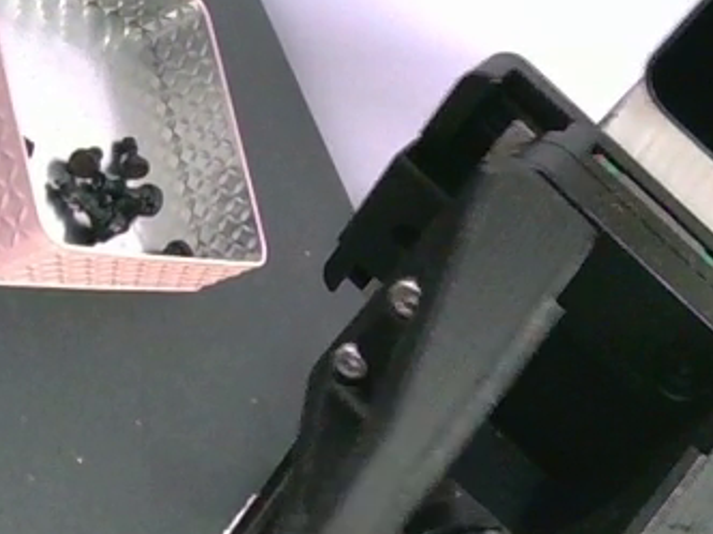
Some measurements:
[request] Determine whether the spot at (467, 136) is located at a distance greater than 0.1 metres from the camera.
[reply] Yes.
[request] How distant is the spot at (359, 191) from the spot at (467, 136), in metres? Number only.
[reply] 0.641
[request] Who is nearer to the camera, the spot at (271, 470) or the spot at (621, 318)?
[reply] spot at (621, 318)
[request] I'd like the distance from the camera to the spot at (226, 457). (Unit: metres) Number only.
[reply] 0.484
[request] Looking at this photo, what's the depth of the spot at (559, 46), in metres? Number only.
[reply] 0.703
